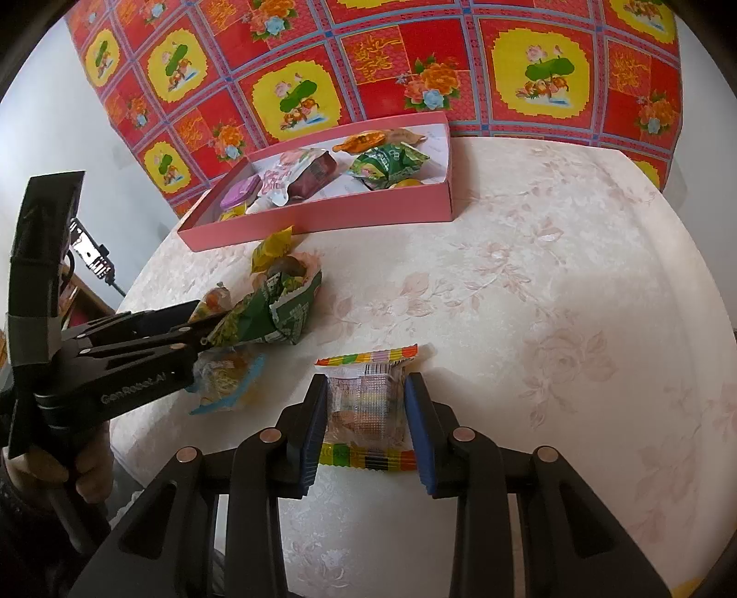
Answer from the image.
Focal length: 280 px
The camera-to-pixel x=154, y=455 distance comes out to 14 cm.
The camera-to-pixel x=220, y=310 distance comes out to 17 cm.
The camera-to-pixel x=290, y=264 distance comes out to 18 cm.
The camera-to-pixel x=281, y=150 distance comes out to 33 cm.
